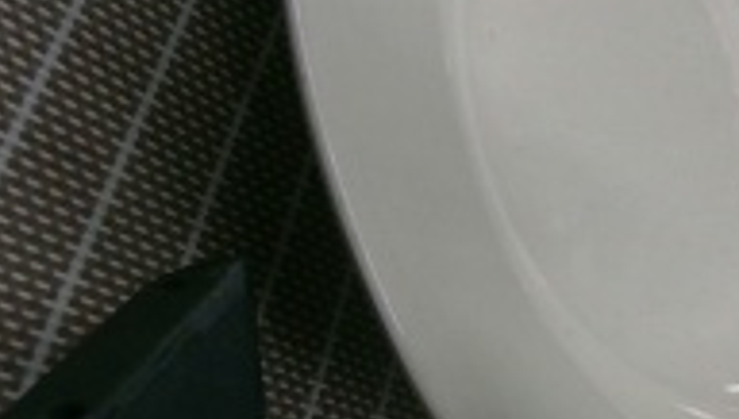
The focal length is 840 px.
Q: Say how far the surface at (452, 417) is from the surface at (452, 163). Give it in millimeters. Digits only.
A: 34
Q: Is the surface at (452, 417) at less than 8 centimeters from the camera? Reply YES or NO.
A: NO
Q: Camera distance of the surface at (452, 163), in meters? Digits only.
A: 0.111
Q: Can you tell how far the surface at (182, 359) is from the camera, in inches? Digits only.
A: 3.0
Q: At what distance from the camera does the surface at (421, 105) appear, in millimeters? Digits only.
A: 109
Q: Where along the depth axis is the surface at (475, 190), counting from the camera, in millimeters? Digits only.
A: 114
